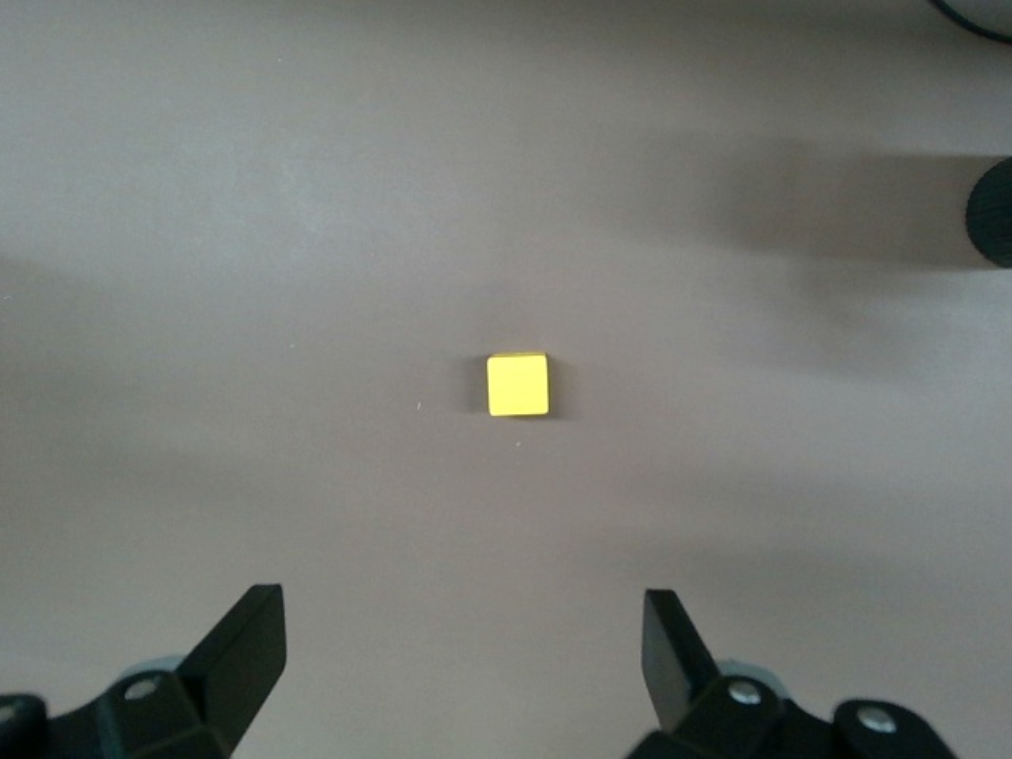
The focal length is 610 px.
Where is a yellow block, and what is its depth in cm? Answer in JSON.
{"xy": [517, 375], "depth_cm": 51.8}
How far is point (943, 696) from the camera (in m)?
0.57
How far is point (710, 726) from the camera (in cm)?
9.6
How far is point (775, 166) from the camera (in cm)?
53.1
